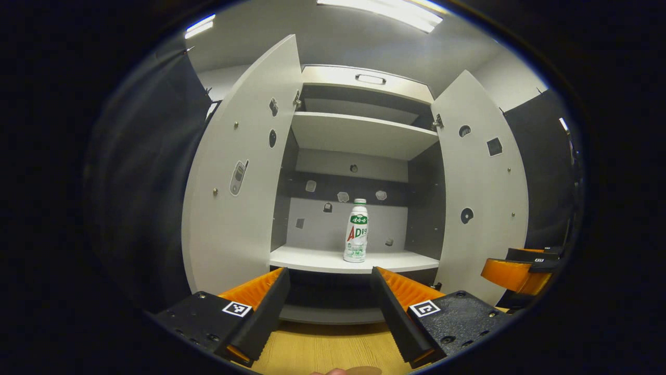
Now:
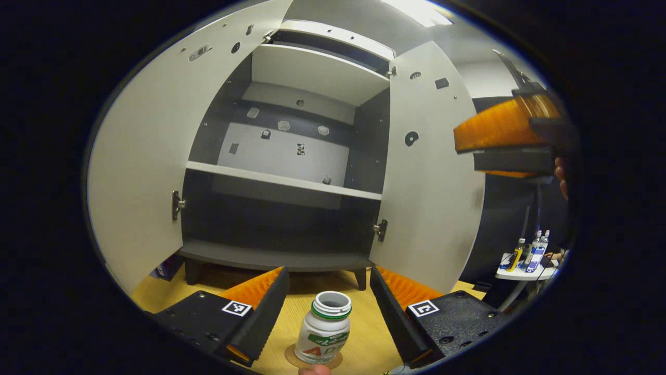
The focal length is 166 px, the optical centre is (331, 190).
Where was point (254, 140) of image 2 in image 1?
[317, 214]
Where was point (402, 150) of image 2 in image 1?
[459, 226]
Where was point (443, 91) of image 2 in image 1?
[497, 159]
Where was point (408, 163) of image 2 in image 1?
[463, 240]
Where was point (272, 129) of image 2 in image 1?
[333, 202]
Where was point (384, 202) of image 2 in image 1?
[441, 268]
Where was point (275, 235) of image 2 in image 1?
[345, 297]
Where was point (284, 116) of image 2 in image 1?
[341, 185]
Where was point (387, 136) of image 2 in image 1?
[444, 204]
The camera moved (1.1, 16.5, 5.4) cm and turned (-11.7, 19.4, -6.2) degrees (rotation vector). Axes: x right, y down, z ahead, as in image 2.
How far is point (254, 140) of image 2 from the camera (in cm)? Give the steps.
Match in image 1: (317, 214)
Lens distortion: too large to triangulate
Estimated depth ≈ 53.6 cm
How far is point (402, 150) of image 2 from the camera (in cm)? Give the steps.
Match in image 1: (459, 226)
Lens distortion: too large to triangulate
Estimated depth ≈ 37.6 cm
